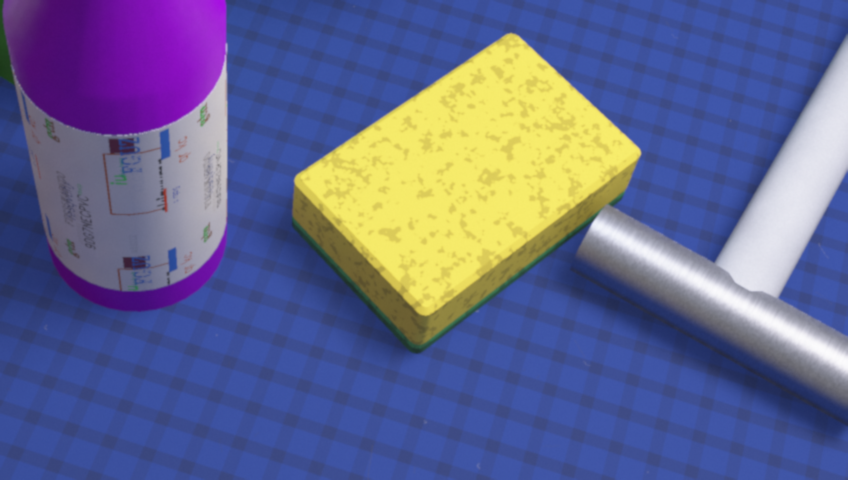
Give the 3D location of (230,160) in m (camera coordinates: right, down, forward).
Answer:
(-0.070, -0.029, 0.562)

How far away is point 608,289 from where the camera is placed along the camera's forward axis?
1.774ft

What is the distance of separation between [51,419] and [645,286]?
0.204 meters

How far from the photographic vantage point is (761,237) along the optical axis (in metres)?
0.540

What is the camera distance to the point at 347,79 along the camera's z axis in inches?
23.08

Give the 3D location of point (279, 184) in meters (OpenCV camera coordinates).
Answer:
(-0.052, -0.020, 0.559)

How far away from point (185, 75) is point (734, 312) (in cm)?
20.9

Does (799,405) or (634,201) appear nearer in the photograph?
(799,405)

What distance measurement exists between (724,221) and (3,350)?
0.858ft

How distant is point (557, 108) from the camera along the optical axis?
0.551m

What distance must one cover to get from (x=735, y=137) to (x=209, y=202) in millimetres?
214

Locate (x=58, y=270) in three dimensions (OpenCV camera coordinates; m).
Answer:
(-0.125, 0.010, 0.529)

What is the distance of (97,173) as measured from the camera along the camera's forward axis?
0.453 m

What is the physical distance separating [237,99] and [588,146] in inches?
5.24

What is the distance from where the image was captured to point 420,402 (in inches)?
20.54

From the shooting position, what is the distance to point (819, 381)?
1.699ft

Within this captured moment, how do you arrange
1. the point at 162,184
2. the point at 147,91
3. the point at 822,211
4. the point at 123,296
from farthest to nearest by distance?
the point at 822,211 → the point at 123,296 → the point at 162,184 → the point at 147,91

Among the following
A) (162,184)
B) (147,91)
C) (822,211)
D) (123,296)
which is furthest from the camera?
(822,211)

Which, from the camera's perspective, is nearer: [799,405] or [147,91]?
[147,91]

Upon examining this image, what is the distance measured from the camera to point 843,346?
0.520m

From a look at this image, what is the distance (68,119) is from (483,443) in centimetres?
17.8

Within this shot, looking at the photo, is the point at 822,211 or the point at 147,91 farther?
the point at 822,211

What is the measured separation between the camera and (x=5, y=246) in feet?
1.754
